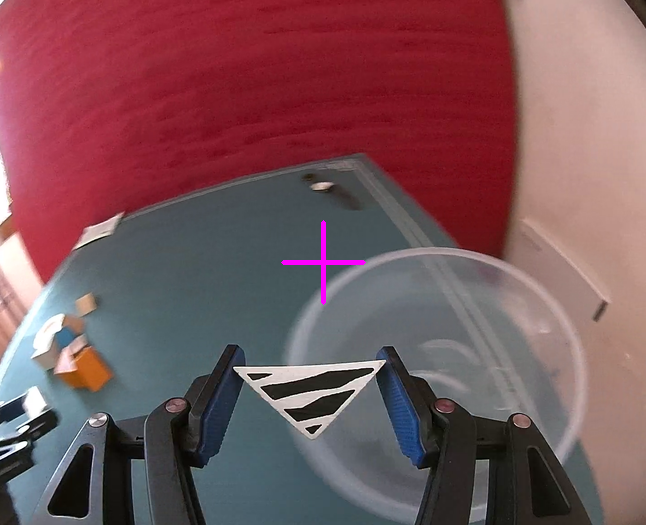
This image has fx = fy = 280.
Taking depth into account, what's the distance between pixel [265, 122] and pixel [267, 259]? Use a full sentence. Between pixel [265, 122] and pixel [267, 259], the distance is 39.4 centimeters.
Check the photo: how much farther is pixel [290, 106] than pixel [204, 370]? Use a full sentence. The range offset of pixel [290, 106] beyond pixel [204, 370] is 33.6 centimeters.
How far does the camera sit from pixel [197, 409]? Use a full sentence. The camera sees pixel [197, 409] at a depth of 7.0 centimeters.
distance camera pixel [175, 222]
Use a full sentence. Pixel [175, 222] is at a depth of 48.8 centimeters.
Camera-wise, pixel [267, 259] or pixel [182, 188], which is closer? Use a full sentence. Of pixel [267, 259] and pixel [182, 188], nearest the camera position is pixel [267, 259].
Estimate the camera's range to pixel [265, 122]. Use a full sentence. Pixel [265, 122] has a depth from the camera of 56.8 centimeters.
